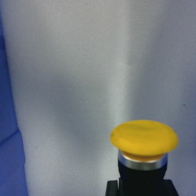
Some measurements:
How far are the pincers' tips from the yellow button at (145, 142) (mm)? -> About 53 millimeters
